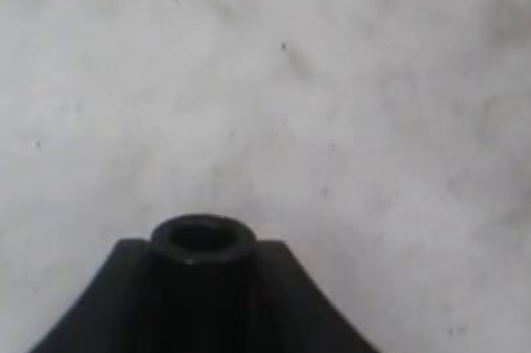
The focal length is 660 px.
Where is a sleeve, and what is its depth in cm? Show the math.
Pixel: (203, 350)
Edges: (154, 329), (252, 330)
Apparent size = sqrt((252 - 154)^2 + (330 - 329)^2) = 98 px
Physical size: about 1.6 cm
Distance from the camera = focal length * physical size / apparent size = 660 * 1.6 / 98 = 10.8 cm
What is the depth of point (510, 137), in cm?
14.7
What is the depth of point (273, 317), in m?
0.094
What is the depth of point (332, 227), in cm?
14.1
